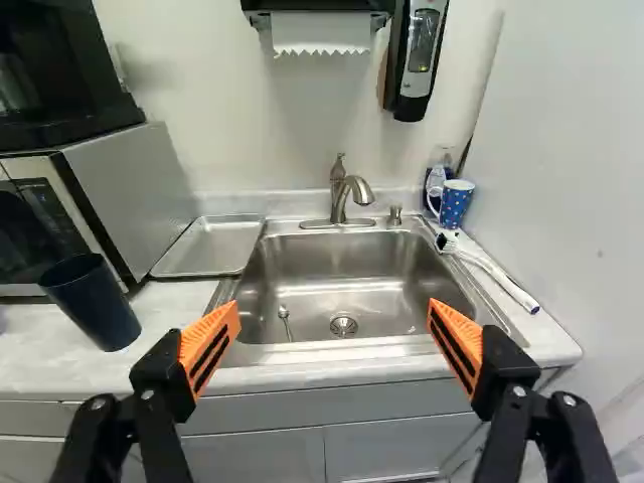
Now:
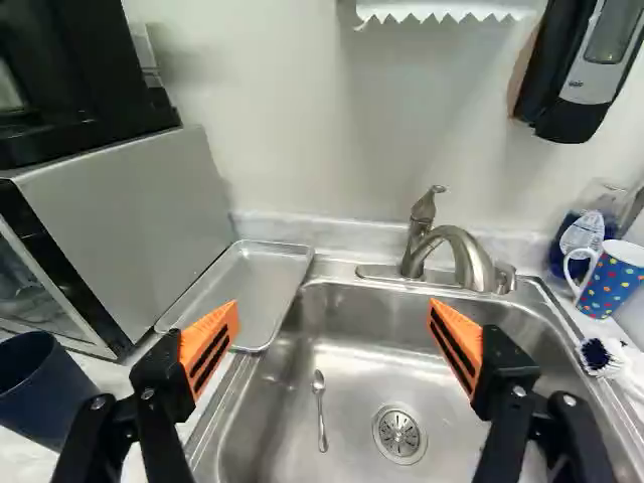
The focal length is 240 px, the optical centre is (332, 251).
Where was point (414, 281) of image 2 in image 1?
[341, 225]
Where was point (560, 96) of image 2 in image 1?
[400, 93]
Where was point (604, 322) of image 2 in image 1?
[454, 231]
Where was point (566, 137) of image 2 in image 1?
[409, 118]
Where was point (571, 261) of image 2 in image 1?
[431, 197]
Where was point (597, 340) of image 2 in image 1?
[441, 234]
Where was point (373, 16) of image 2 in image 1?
[284, 50]
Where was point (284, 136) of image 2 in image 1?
[229, 128]
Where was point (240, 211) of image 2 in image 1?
[199, 193]
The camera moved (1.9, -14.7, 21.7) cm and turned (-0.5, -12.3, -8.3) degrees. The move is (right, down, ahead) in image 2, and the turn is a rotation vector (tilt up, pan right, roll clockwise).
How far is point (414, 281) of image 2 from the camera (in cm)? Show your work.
In image 1: (341, 225)
Lens distortion: small
Without the rotation = (341, 225) rotated by (0.5, 12.3, 8.3) degrees = (398, 227)
Shift in y = 227 - 281 = -54 px
Pixels from centre = 227 - 251 = -24 px
Depth = (focal length * move down - pixels from centre * move ahead) / shift = (240 * (-14.7) - (-24) * 21.7) / (-54) = (-3528 - (-520.8)) / (-54) = -3007.2 / (-54) = 55.7 cm
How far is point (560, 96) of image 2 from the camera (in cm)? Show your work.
In image 1: (400, 93)
Lens distortion: too large to triangulate
Depth by eye: about 36.0 cm
